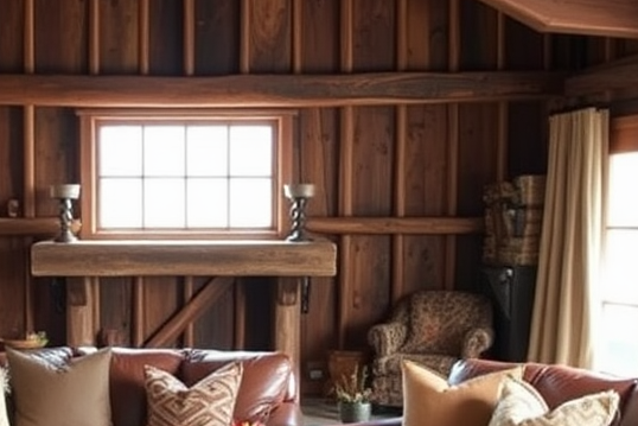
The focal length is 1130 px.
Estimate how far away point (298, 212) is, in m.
7.391
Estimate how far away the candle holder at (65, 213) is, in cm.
743.4
